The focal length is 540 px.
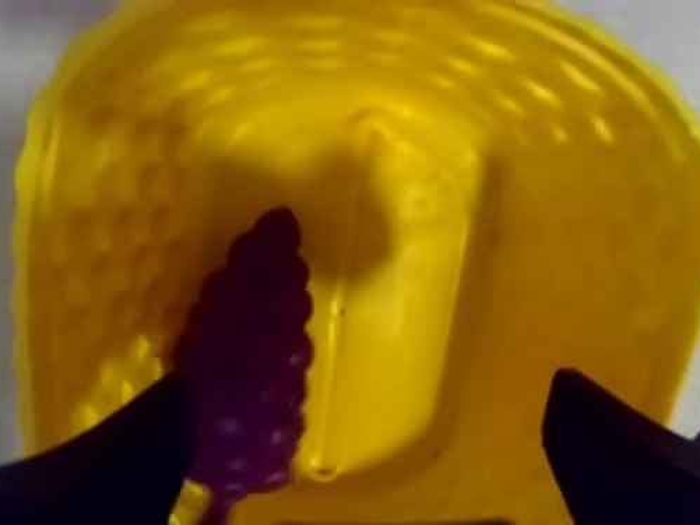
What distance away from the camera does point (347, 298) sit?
0.795 feet

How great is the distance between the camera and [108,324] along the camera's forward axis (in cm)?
16.9

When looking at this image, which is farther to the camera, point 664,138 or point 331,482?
point 331,482

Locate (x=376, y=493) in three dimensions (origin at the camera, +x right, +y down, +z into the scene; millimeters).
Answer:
(13, 118, 258)

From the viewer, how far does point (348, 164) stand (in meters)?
0.23

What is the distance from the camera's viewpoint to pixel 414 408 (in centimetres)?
25.6

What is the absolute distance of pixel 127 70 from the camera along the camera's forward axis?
5.21 inches

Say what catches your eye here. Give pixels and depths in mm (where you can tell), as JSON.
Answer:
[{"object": "grapes", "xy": [248, 342]}, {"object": "basket", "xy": [562, 182], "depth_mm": 196}]

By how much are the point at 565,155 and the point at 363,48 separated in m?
0.08

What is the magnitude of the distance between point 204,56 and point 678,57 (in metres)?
0.22

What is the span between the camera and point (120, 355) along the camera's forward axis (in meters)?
0.18

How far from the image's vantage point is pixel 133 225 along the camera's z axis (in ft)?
0.58

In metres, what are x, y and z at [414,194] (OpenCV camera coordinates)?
(0.028, -0.029, 0.233)

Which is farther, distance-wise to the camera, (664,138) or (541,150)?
(541,150)

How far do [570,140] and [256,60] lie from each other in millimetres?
116

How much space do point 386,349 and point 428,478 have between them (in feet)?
0.24

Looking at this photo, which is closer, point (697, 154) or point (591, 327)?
point (697, 154)

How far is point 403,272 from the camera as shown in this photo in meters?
0.24
